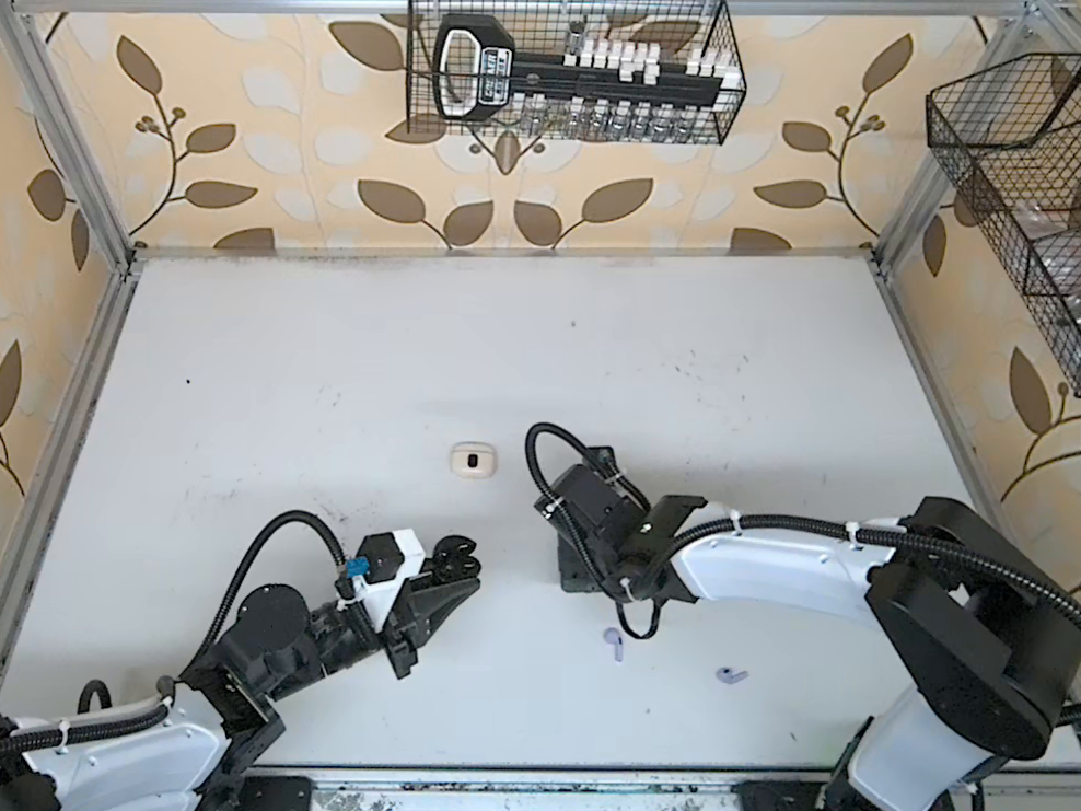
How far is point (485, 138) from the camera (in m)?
1.118
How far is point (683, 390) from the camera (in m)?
1.073
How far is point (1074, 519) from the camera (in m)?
0.887
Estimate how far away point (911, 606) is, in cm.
46.0
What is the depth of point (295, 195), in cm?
117.9
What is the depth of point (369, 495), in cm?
98.0
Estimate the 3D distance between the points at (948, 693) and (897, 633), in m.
0.046
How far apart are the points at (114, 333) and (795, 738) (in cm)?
98.9
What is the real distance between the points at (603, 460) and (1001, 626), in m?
0.396
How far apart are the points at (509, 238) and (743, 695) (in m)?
0.697
